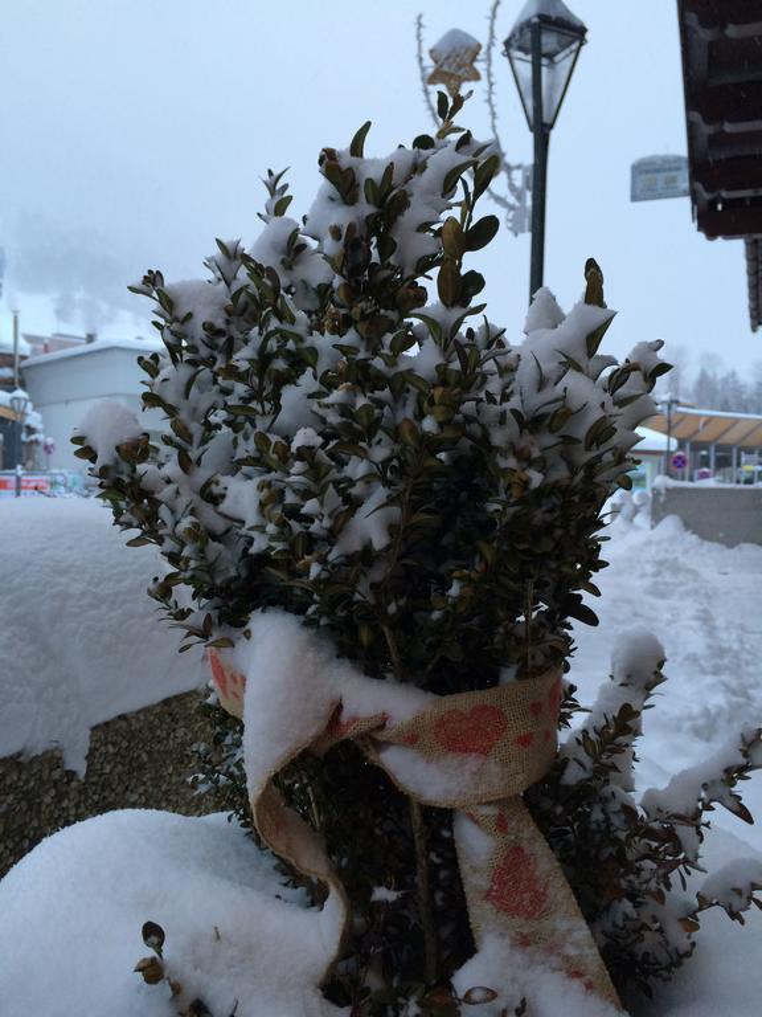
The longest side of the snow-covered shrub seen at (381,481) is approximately 651 mm.
